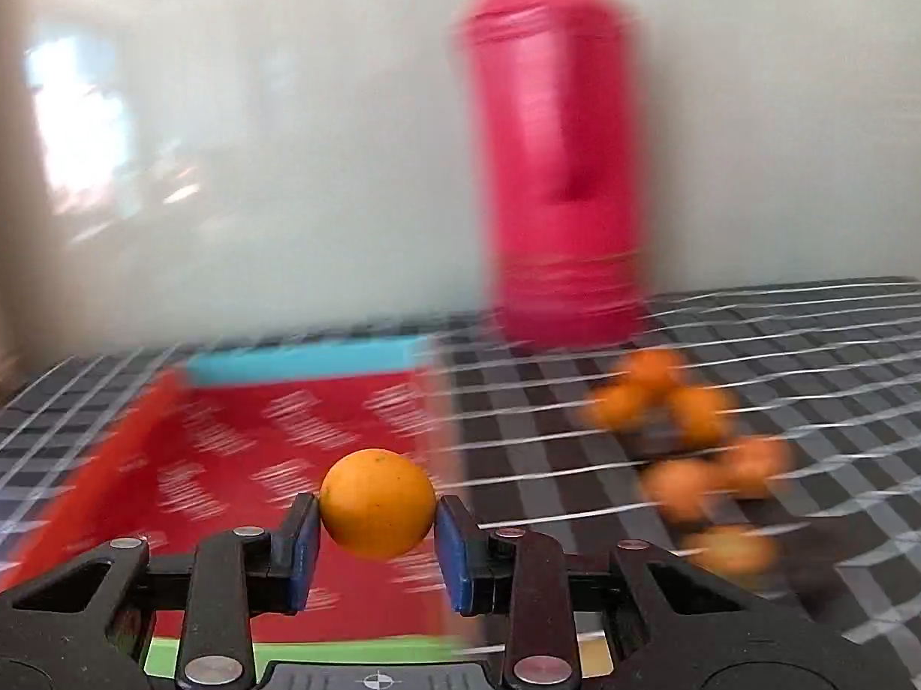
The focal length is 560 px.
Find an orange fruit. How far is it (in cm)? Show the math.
Position in the image: (377, 499)
Endpoints: (353, 552), (401, 456)
Apparent size = √((401 − 353)² + (552 − 456)²) = 107 px
Physical size ≈ 2.7 cm
Depth = focal length × physical size ÷ apparent size = 560 × 2.7 ÷ 107 = 14.1 cm
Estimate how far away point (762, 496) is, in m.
0.235
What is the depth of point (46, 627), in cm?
6.2
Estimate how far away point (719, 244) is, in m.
0.545
